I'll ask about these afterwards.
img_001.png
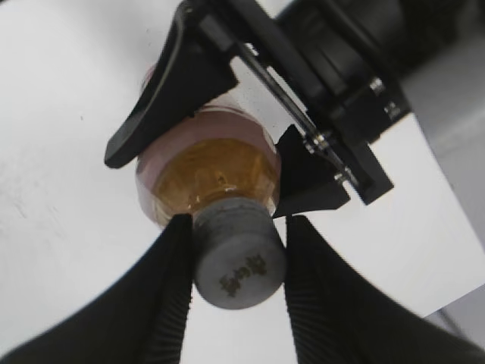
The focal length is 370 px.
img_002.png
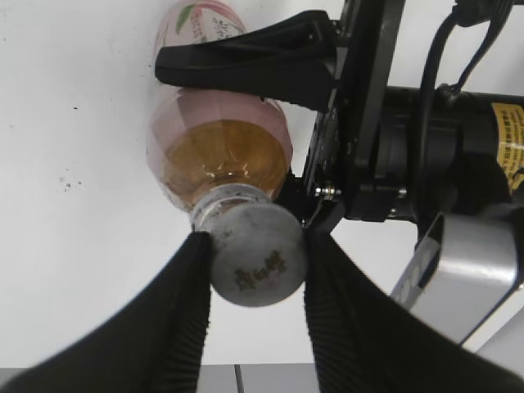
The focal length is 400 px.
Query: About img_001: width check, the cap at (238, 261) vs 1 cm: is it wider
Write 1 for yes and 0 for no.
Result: 1
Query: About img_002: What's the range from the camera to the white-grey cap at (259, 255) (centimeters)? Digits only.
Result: 11.0
